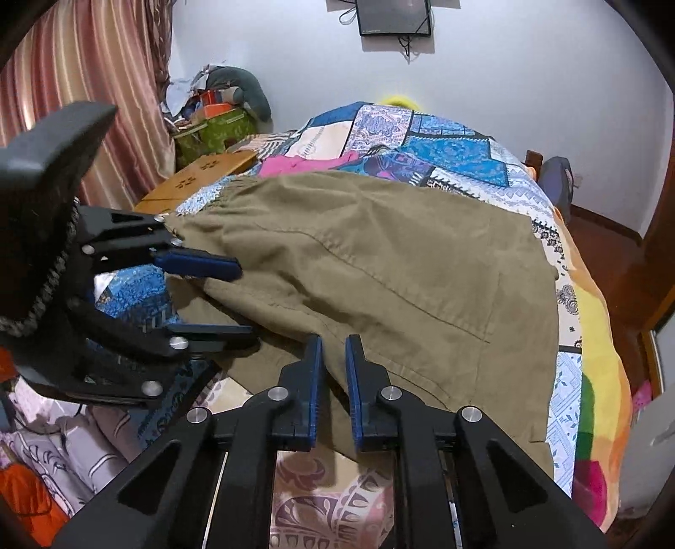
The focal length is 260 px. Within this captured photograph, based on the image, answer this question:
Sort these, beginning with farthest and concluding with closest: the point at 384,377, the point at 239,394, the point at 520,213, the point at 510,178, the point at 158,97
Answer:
the point at 158,97
the point at 510,178
the point at 520,213
the point at 239,394
the point at 384,377

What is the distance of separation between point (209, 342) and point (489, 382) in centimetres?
16.5

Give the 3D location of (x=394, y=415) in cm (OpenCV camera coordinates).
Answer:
(2.0, 4.2, 7.1)

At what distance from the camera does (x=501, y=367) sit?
139 millimetres

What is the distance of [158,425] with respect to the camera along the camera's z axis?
114 millimetres

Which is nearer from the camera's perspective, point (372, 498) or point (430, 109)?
point (372, 498)

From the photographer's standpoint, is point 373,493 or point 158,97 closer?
point 373,493

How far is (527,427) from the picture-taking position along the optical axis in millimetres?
105

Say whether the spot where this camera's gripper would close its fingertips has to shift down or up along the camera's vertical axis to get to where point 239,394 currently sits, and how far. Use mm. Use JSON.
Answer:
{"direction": "down", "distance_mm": 26}

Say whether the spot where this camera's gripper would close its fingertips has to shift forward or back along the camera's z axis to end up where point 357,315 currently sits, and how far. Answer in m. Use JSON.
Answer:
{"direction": "forward", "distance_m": 0.022}

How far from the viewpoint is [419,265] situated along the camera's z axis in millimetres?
185

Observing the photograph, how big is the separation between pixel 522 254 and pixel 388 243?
17.9 centimetres

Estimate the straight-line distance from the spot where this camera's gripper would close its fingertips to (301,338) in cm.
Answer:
2.2

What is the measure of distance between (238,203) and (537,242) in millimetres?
360

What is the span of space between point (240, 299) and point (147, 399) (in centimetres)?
8.9

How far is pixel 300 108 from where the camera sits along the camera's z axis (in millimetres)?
1490

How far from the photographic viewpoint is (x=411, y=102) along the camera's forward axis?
1.239 m

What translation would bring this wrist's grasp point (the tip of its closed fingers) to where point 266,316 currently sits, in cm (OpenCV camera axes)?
(-3.8, -1.6, 2.0)

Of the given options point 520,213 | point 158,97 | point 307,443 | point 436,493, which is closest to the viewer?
point 436,493

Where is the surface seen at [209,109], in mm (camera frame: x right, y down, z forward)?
(-764, -1091, 1265)

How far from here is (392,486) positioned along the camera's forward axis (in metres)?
0.105

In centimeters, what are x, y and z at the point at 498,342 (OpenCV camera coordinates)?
(12.0, 4.4, 15.2)

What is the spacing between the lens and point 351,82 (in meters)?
1.266

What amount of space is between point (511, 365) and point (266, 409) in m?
0.162

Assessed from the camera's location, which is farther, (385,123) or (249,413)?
(385,123)

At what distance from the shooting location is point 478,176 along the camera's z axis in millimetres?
412

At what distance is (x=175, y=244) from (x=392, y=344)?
148mm
